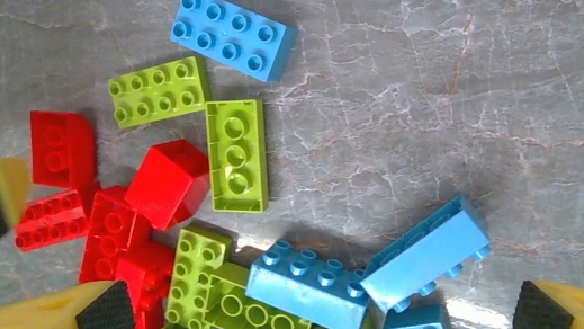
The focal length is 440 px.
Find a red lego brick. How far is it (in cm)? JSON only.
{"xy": [62, 135], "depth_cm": 27.5}
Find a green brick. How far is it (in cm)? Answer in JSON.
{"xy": [167, 90], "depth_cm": 26.2}
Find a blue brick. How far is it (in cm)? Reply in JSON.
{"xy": [230, 34], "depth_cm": 23.6}
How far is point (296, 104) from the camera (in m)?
0.250
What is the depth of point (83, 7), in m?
0.282
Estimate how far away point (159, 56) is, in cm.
27.1
